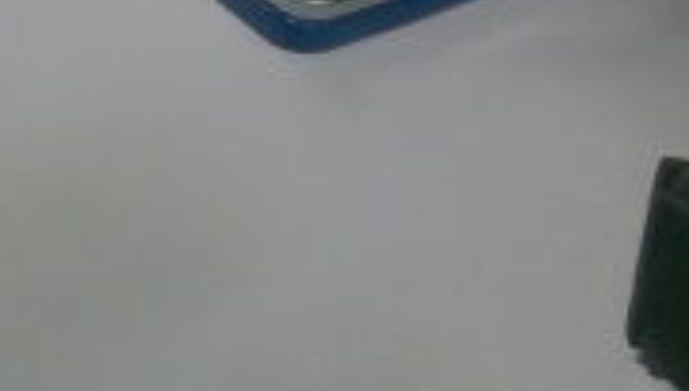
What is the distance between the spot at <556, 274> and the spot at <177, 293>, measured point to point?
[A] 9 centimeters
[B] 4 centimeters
A
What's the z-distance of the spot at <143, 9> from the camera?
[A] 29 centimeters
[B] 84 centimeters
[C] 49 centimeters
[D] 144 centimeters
A
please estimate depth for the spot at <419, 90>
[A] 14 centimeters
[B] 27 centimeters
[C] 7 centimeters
B
